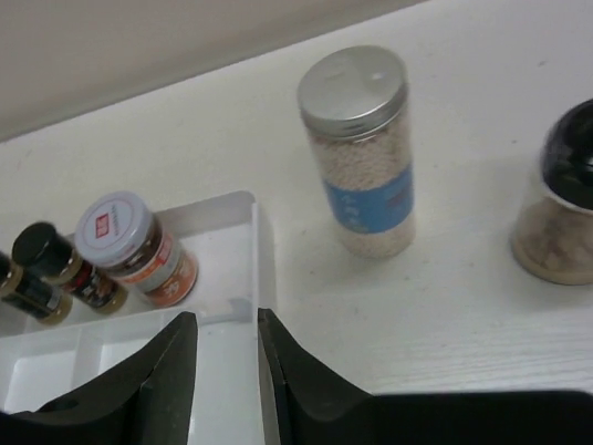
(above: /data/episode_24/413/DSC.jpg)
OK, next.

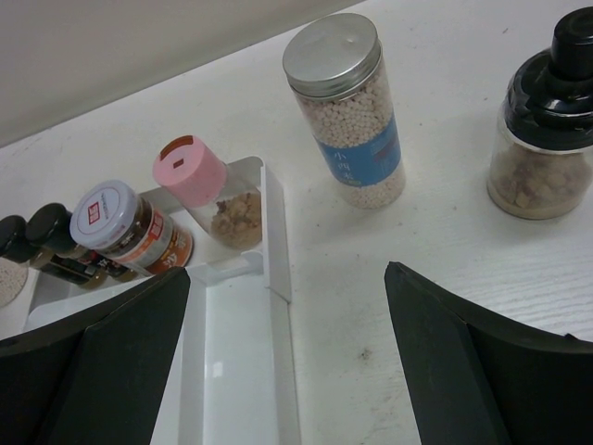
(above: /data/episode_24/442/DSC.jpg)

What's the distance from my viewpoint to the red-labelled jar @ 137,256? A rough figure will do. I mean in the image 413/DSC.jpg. 32 cm
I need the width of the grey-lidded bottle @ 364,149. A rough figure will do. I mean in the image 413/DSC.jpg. 6 cm
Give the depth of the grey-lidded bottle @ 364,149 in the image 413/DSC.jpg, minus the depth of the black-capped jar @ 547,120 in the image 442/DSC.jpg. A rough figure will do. 5 cm
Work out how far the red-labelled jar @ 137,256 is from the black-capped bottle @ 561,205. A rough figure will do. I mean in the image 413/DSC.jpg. 26 cm
